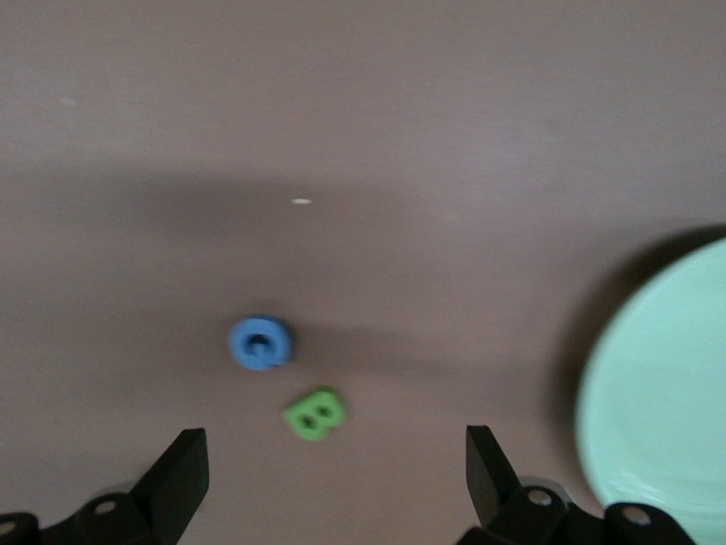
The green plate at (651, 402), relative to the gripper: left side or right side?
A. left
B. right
B. right
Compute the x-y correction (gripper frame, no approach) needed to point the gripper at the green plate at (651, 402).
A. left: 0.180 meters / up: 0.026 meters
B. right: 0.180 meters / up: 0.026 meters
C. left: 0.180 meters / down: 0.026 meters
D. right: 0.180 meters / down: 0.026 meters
D. right: 0.180 meters / down: 0.026 meters
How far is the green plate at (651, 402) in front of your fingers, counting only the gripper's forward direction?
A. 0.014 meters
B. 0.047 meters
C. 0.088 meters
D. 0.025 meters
C. 0.088 meters
